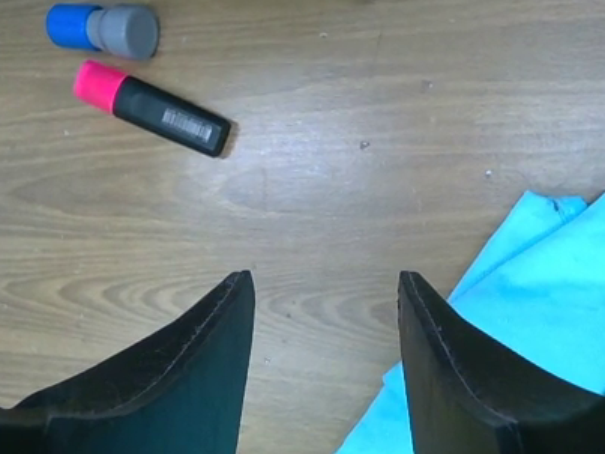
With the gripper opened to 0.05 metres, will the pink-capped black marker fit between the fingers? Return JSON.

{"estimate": true}

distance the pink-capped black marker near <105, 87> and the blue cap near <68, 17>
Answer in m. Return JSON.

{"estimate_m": 0.048}

